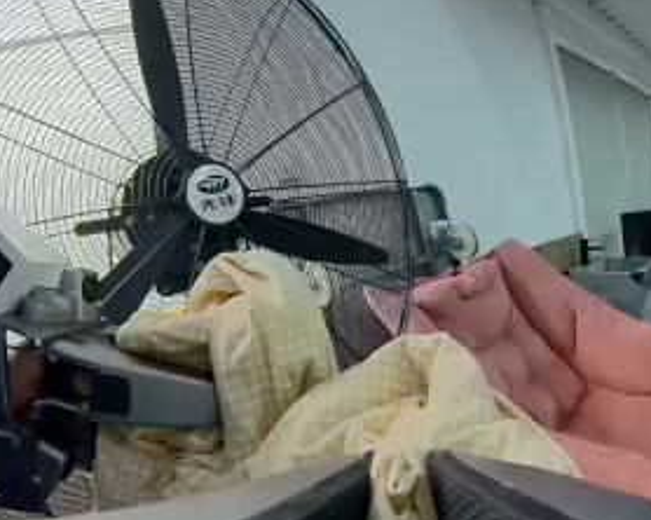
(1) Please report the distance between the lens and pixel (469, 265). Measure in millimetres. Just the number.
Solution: 990
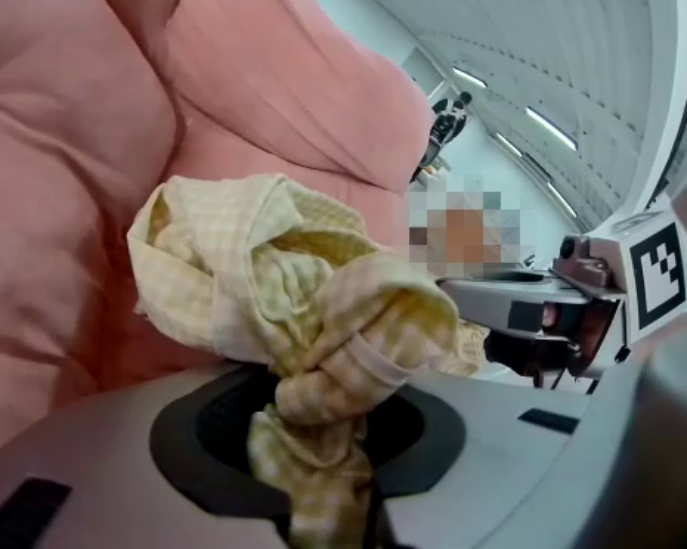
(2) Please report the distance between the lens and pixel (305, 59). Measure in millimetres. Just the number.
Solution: 160
